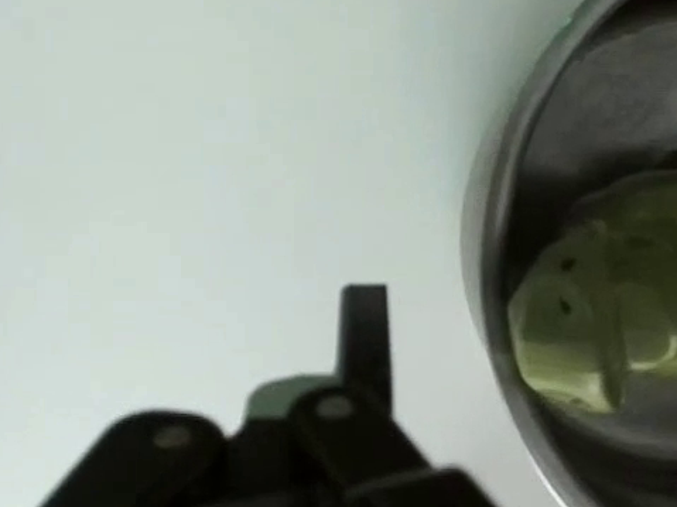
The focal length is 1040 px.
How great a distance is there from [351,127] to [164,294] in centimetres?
6.6

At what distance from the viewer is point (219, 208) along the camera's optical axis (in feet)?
0.892

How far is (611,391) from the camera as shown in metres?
0.189

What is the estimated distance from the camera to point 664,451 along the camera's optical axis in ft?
0.965

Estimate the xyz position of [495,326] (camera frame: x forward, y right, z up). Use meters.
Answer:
(0.195, 0.030, -0.014)

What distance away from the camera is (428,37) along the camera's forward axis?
273 mm

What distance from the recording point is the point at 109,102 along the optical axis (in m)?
0.267

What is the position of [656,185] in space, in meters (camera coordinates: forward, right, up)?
(0.223, 0.069, 0.015)

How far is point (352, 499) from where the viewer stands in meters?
0.100

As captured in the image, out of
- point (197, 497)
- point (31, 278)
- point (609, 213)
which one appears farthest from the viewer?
point (31, 278)

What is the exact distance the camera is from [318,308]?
0.908 feet

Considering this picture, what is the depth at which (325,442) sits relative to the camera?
0.117 metres

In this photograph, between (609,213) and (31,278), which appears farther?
(31,278)

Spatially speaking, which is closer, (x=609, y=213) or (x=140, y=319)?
(x=609, y=213)

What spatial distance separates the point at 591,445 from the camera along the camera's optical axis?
28.6 cm

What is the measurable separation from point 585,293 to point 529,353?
0.016 metres

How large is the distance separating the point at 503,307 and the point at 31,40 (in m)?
0.143

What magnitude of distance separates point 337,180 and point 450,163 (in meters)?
0.031

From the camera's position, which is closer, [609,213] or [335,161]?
[609,213]

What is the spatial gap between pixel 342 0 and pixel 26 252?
0.104 m

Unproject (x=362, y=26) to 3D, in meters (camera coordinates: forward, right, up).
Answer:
(0.271, 0.006, 0.060)

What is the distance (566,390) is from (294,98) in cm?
11.6

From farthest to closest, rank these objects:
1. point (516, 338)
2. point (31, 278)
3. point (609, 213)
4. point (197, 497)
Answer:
point (31, 278) > point (609, 213) > point (516, 338) > point (197, 497)
